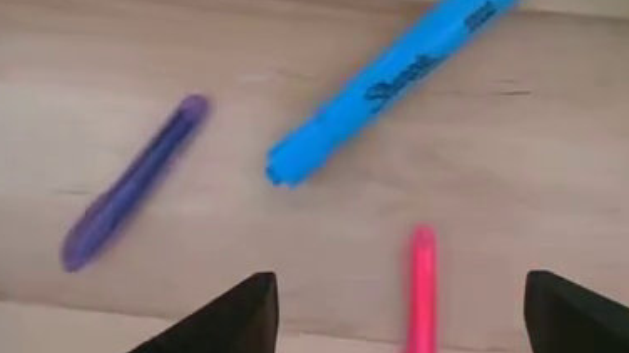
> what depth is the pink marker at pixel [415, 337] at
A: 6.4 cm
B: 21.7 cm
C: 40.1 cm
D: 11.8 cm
B
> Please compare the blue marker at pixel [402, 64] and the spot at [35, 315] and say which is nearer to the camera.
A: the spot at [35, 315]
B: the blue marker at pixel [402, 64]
B
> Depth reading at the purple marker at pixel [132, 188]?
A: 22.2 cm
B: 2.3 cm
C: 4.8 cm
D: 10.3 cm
A
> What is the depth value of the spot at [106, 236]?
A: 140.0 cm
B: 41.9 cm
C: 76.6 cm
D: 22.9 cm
D
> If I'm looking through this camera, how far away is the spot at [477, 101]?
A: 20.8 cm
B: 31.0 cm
A
